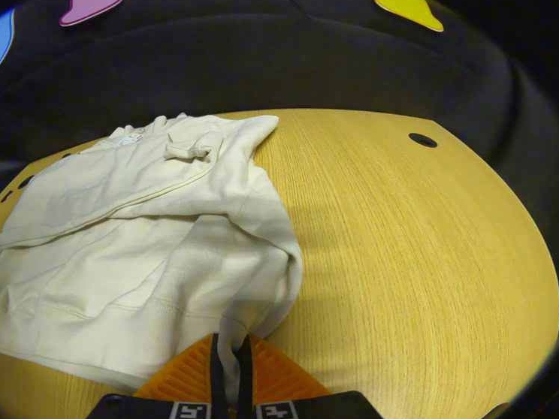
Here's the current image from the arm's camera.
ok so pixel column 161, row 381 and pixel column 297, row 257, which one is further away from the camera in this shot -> My answer is pixel column 297, row 257.
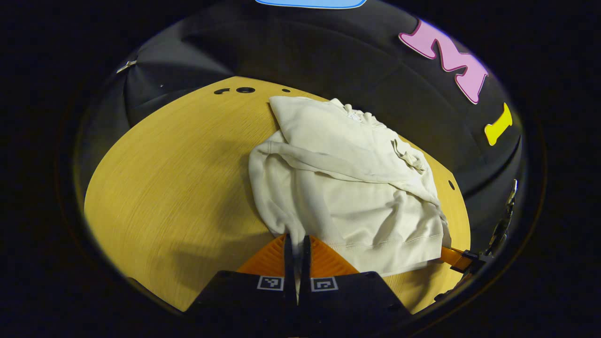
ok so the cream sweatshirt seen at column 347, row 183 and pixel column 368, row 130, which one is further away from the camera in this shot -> My answer is pixel column 368, row 130.
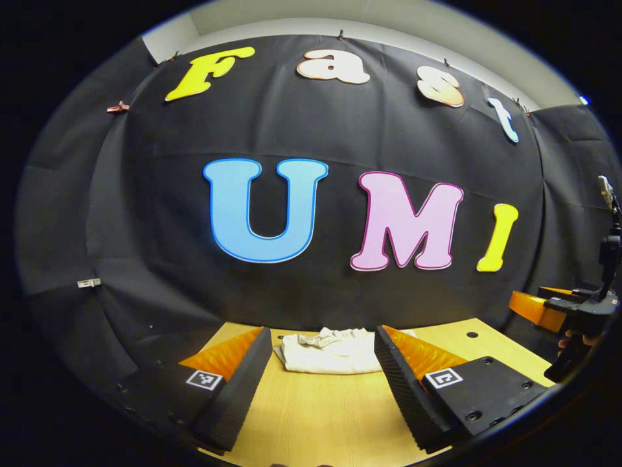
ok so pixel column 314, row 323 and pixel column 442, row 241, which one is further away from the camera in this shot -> My answer is pixel column 314, row 323.
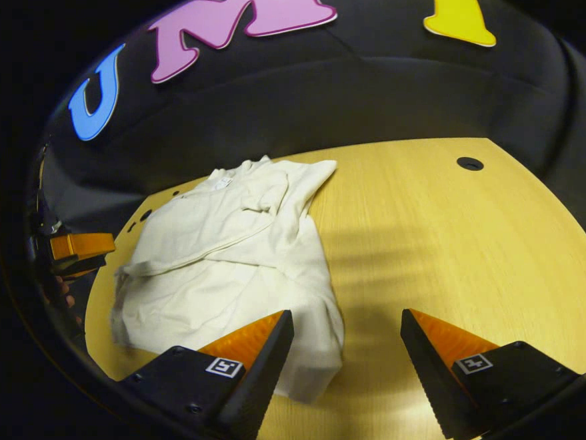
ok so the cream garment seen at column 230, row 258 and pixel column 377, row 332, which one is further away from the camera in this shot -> My answer is the cream garment seen at column 230, row 258.
